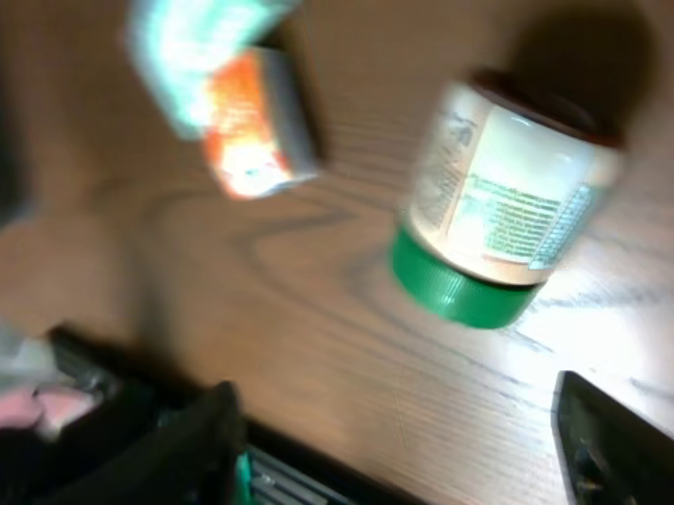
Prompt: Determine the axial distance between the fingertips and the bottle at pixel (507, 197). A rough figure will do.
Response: 7 cm ahead.

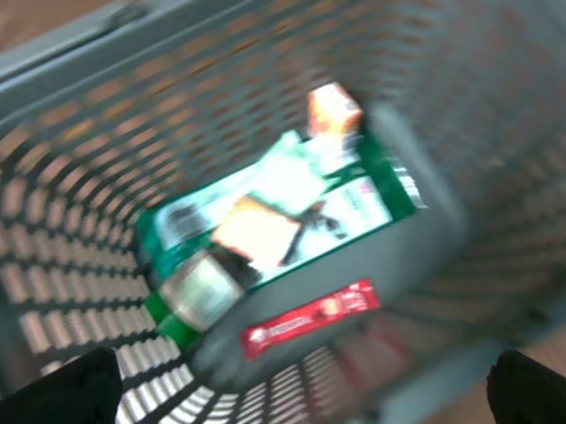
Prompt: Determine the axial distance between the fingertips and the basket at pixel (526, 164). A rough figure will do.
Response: 28 cm ahead.

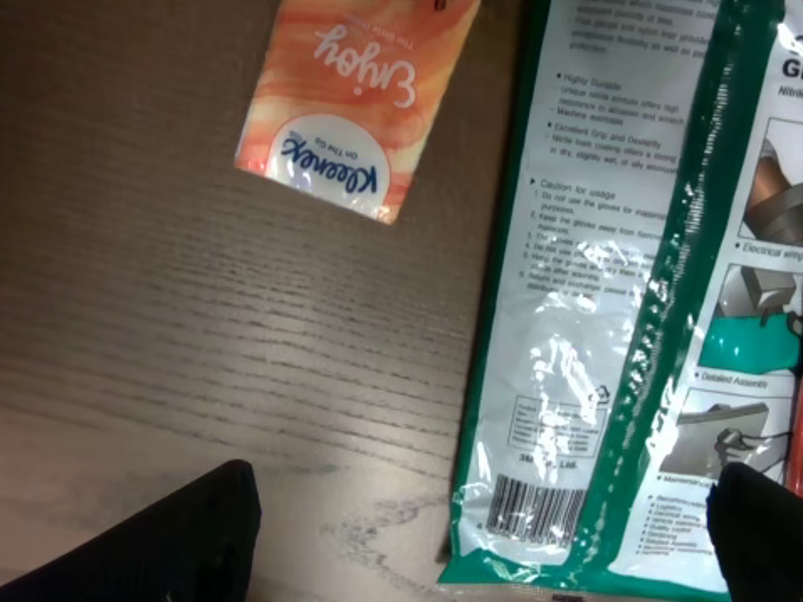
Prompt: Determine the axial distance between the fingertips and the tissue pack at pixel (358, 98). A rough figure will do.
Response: 10 cm ahead.

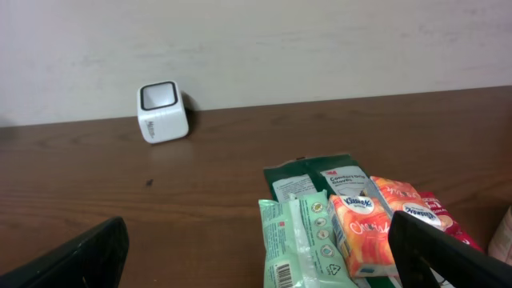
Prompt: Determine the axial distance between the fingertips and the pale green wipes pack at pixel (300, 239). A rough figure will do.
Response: 12 cm ahead.

